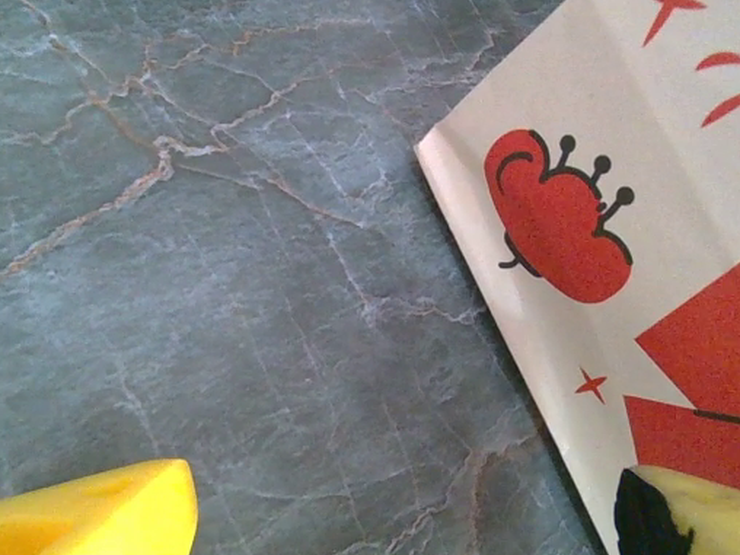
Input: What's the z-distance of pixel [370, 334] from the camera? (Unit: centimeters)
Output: 12.5 centimeters
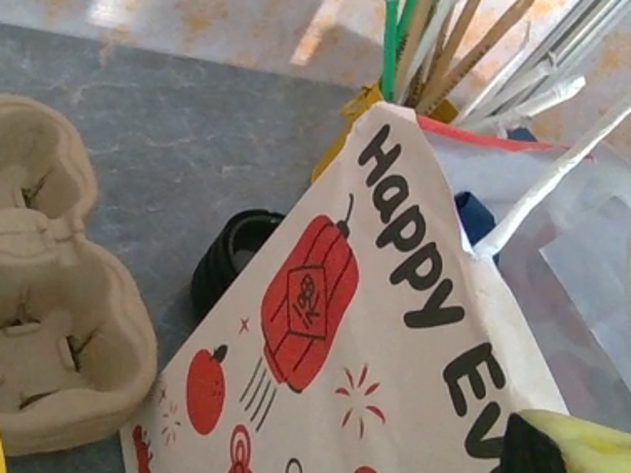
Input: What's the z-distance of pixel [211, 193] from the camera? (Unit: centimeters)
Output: 53.2 centimeters
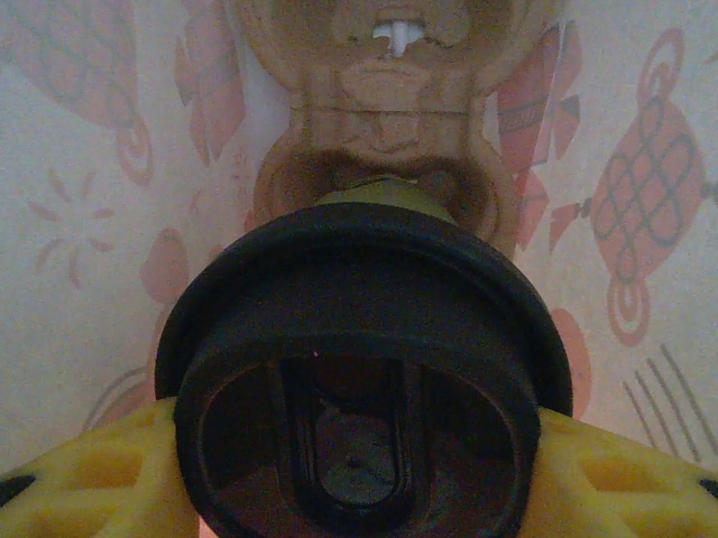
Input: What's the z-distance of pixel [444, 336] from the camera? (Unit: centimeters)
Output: 6.7 centimeters
